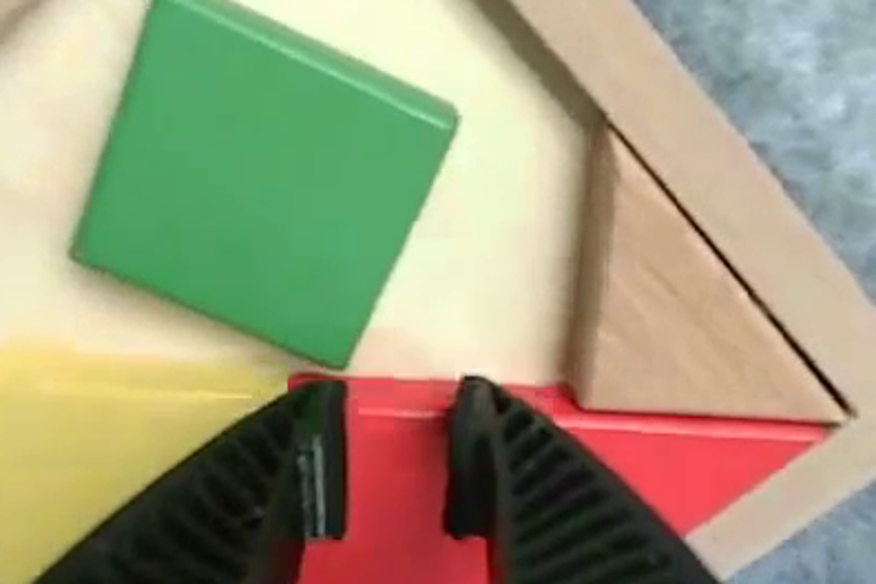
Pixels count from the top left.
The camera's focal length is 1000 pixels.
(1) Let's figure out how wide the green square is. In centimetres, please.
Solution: 3.5cm
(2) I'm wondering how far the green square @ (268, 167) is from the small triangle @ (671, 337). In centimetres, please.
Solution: 5.2cm
